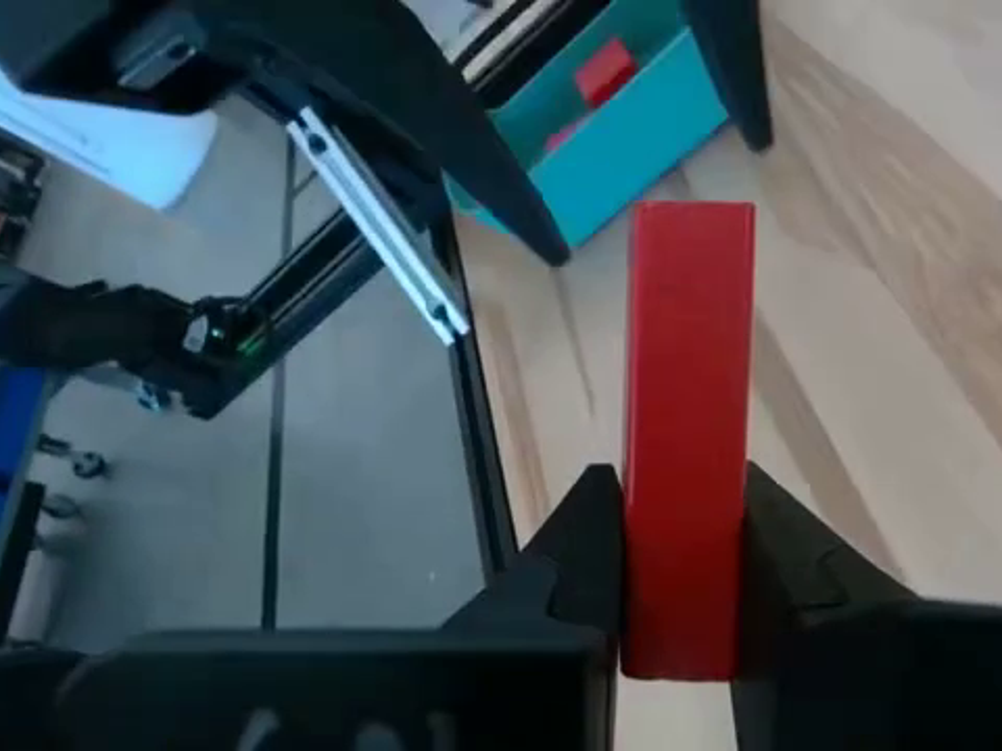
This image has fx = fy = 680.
Let's figure out how wide the red bar at 689,305 is.
Answer:
Best guess: 14 mm.
how far away is the teal tray at 662,115 from the red bar at 689,305
Answer:
That's roughly 245 mm.
The red bar at 689,305 and the teal tray: which one is nearer to the camera?
Answer:
The red bar, it seems.
How long is the red bar at 689,305 in reality?
Answer:
I'd put the red bar at 689,305 at 57 mm.
